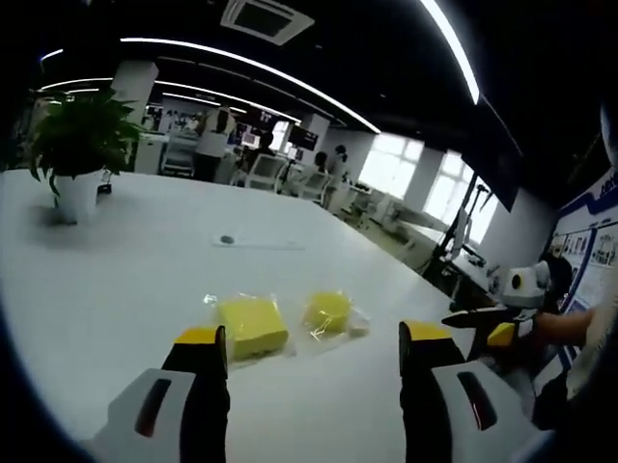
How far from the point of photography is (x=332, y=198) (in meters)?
4.078

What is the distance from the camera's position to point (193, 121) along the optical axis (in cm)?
451.0

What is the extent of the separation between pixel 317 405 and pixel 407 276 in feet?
2.086

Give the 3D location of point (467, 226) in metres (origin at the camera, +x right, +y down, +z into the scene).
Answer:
(1.451, -0.049, 1.519)

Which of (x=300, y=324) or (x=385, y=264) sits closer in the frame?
(x=300, y=324)

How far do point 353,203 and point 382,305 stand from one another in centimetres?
461.5

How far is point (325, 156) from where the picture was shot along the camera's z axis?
3.059 m

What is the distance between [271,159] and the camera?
8.020 feet

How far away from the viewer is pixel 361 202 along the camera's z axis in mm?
4886

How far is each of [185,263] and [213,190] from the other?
576 millimetres

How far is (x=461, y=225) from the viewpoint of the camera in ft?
2.600

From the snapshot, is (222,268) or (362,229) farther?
(362,229)

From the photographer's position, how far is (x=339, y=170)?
11.838ft

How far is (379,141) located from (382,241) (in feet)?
10.499

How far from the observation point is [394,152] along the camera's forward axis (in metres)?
5.070

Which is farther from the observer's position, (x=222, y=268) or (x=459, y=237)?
(x=459, y=237)

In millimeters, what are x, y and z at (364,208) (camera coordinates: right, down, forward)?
(1228, -540, 4768)

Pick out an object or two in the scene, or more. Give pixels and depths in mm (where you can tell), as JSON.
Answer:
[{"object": "potted plant", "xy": [78, 145]}, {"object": "square block", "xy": [249, 322], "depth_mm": 251}, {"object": "rounder block", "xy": [328, 312], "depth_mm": 341}, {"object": "white table", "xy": [116, 289]}, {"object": "flat clear strip", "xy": [266, 246]}]
